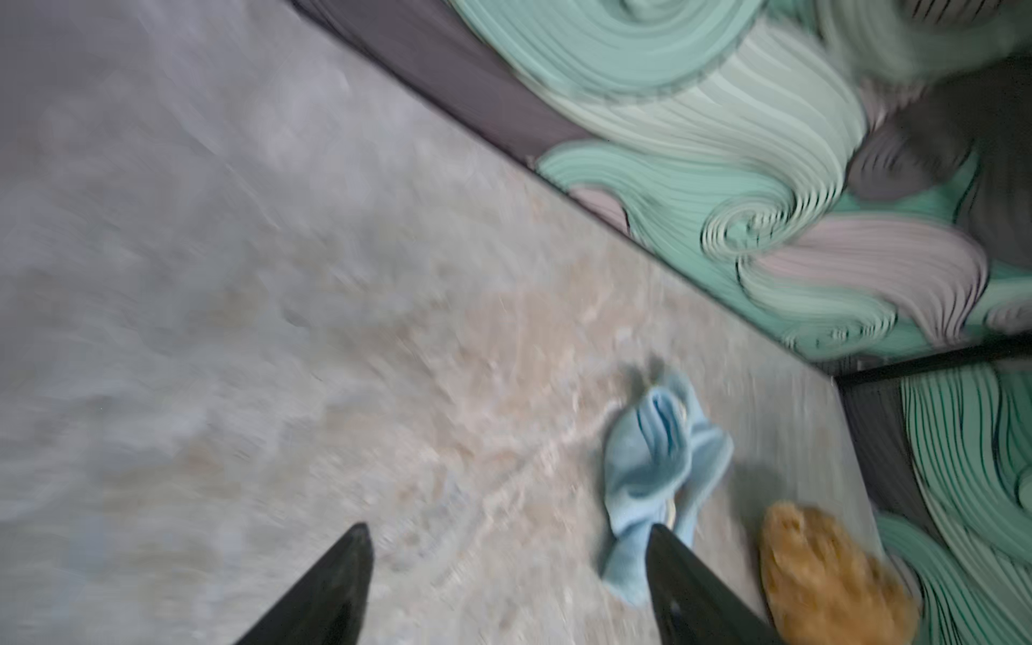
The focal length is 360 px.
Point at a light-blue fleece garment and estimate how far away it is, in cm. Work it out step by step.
Location: (668, 451)
Edges: (606, 585), (694, 394)
Size in the image = √((694 − 606)² + (585 − 394)²) = 210 px
Physical size ≈ 19.1 cm
Depth = focal length × physical size ÷ size in the image = 360 × 19.1 ÷ 210 = 32.7 cm
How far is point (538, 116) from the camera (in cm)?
38.7
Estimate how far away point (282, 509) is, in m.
0.191
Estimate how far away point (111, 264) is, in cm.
18.5
